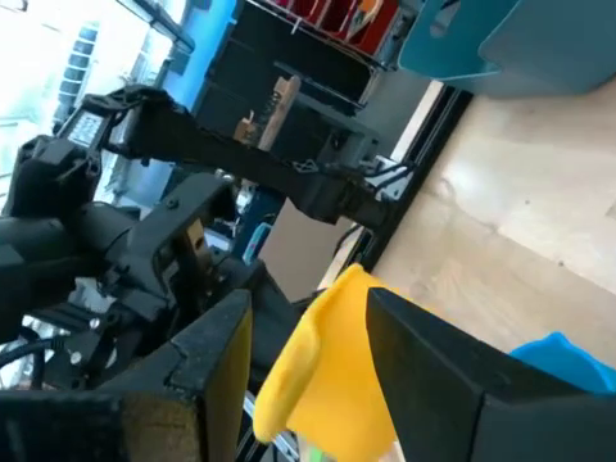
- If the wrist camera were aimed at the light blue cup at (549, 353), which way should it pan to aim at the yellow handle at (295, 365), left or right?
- Left
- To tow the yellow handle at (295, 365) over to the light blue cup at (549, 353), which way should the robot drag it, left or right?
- Right
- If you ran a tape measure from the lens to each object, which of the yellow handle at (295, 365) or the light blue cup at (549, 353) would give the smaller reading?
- The yellow handle
